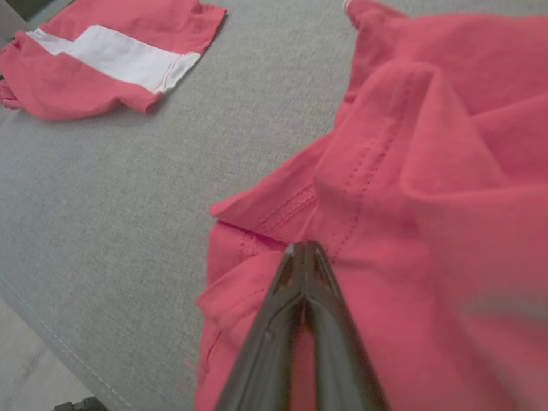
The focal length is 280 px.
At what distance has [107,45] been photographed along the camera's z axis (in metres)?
0.251

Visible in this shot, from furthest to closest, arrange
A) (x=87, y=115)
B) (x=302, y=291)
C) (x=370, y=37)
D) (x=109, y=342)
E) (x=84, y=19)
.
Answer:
1. (x=84, y=19)
2. (x=87, y=115)
3. (x=109, y=342)
4. (x=370, y=37)
5. (x=302, y=291)

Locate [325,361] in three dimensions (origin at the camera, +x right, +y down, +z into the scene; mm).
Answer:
(11, 35, 59)

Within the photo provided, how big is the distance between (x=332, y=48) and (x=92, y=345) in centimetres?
21.4

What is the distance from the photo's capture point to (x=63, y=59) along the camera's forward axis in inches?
10.13

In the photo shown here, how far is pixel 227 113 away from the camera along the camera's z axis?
17.7 centimetres

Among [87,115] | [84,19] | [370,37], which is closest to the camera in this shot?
[370,37]

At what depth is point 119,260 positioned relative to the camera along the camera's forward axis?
16.3 centimetres

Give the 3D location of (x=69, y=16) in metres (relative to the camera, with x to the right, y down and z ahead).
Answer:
(-0.225, -0.209, 0.335)

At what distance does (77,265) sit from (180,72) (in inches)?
5.84

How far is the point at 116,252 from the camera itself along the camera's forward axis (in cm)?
16.7

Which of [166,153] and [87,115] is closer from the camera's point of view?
[166,153]

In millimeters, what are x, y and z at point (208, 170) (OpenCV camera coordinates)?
(-36, -19, 161)

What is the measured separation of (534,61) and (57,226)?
0.269 m

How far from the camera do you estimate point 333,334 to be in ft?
0.207

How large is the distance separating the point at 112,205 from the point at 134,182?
2.0 cm

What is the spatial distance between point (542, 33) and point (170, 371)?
0.642 feet

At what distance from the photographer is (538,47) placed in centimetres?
8.6

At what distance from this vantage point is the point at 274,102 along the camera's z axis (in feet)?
0.541

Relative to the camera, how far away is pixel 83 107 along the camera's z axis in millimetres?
238

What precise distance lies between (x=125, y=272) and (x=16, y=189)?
17.2 cm

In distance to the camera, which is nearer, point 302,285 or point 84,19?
point 302,285
